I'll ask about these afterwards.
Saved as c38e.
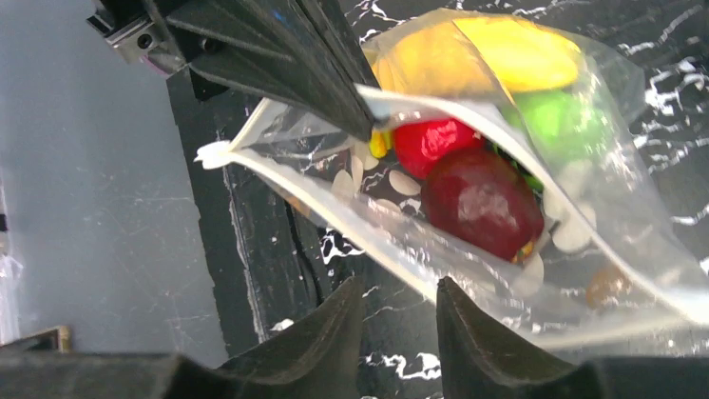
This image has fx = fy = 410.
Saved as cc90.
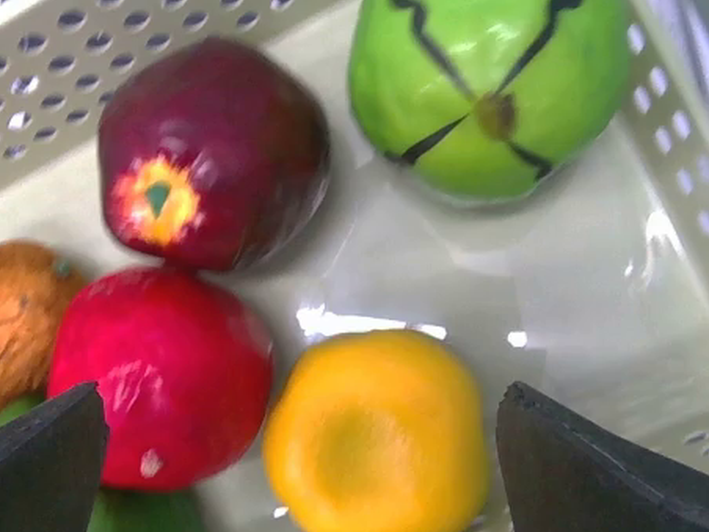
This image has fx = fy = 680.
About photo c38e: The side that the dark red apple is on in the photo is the right.
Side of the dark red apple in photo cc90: left.
